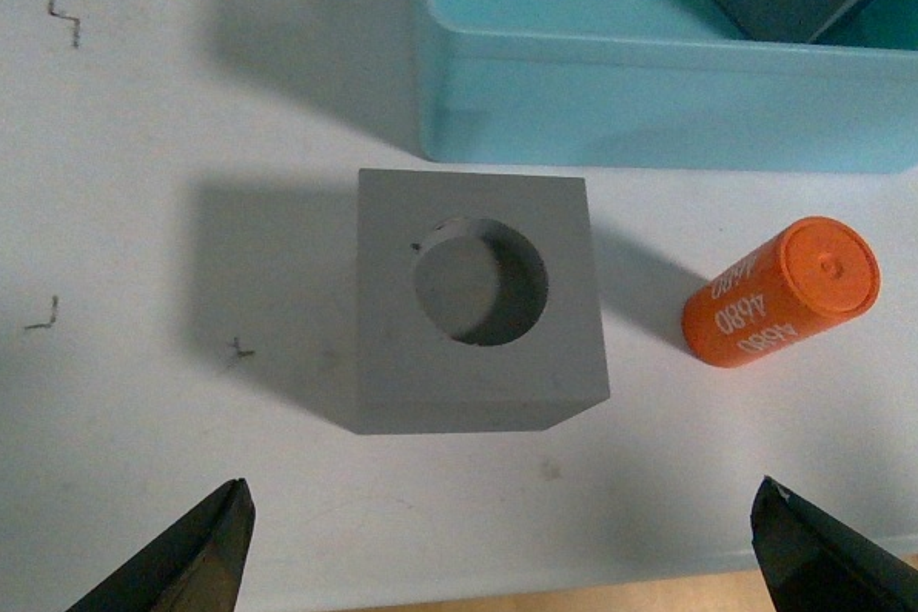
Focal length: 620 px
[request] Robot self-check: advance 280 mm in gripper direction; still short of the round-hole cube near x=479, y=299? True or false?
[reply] False
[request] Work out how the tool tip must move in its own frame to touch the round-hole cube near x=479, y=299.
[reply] 9 mm to the right; 30 mm down; 138 mm forward
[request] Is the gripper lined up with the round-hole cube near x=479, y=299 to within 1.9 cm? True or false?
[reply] False
